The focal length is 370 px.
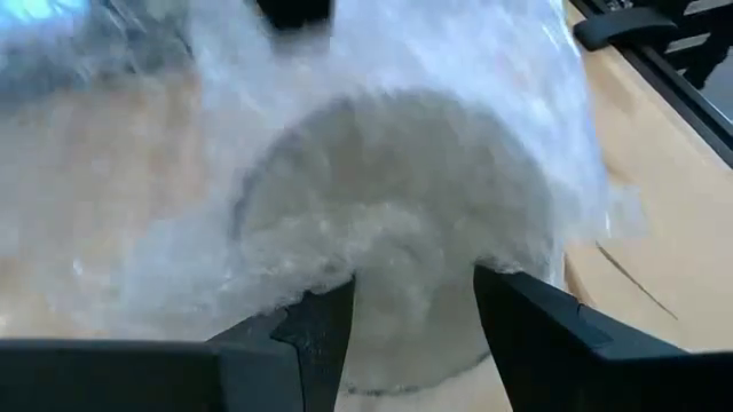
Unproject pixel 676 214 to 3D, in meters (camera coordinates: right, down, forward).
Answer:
(0.161, 0.002, 0.192)

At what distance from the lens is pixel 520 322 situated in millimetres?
74

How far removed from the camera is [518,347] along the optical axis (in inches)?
2.83

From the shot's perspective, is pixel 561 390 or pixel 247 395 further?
pixel 561 390

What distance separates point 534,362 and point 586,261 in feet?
0.475

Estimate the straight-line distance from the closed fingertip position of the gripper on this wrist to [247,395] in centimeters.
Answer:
7.5

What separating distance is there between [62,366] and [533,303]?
72 mm

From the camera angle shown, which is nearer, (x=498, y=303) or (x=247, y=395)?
(x=247, y=395)

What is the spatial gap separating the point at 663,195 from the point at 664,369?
0.675 ft

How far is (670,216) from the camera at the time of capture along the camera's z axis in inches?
7.58

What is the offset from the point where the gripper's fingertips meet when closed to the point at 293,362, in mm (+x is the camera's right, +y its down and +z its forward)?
(-21, 3, -55)

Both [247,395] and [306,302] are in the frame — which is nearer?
[247,395]

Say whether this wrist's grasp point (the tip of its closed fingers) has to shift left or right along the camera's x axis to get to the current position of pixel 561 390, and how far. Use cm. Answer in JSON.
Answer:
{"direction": "right", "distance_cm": 2.1}

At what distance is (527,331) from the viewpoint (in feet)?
0.231

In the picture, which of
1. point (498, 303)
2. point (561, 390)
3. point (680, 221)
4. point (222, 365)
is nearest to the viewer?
point (222, 365)

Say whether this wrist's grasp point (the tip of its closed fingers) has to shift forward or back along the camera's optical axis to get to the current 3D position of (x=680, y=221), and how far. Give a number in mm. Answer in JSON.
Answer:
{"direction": "forward", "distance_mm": 81}

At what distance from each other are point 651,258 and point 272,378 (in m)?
0.205

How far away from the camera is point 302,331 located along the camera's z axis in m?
0.062

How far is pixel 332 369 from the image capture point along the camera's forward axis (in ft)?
0.273

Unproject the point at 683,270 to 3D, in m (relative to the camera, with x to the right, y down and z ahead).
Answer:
(0.152, 0.029, 0.177)

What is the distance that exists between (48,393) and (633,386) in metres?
0.064

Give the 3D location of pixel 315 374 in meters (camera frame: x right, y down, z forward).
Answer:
(-0.010, 0.030, 0.068)

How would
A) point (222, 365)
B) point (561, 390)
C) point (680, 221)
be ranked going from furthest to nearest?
point (680, 221), point (561, 390), point (222, 365)

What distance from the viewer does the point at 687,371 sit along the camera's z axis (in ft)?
0.125

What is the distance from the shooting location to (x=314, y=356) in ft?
0.216

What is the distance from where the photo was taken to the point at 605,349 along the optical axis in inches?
2.19

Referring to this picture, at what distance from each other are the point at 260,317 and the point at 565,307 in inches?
2.26
